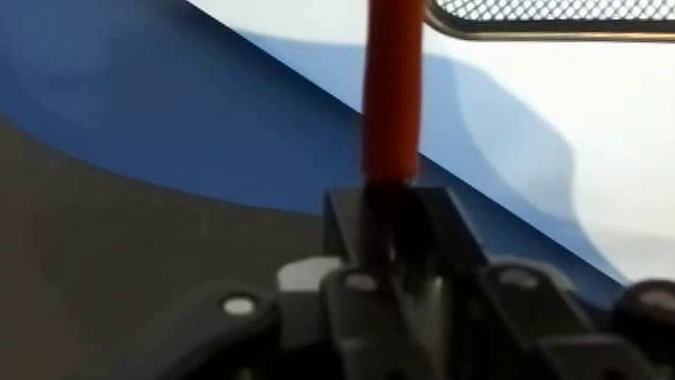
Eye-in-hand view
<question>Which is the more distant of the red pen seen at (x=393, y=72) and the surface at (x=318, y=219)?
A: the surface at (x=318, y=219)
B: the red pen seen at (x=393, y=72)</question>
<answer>A</answer>
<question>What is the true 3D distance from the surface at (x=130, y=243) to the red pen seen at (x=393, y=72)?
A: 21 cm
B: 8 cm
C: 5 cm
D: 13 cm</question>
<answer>A</answer>
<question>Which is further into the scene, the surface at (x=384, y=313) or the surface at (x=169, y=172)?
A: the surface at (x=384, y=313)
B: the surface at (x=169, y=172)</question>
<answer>B</answer>
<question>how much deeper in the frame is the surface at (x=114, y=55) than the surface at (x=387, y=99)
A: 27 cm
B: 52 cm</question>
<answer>A</answer>
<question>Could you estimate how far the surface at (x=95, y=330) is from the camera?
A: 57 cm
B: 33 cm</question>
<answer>B</answer>
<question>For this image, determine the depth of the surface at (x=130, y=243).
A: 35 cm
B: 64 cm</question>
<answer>A</answer>
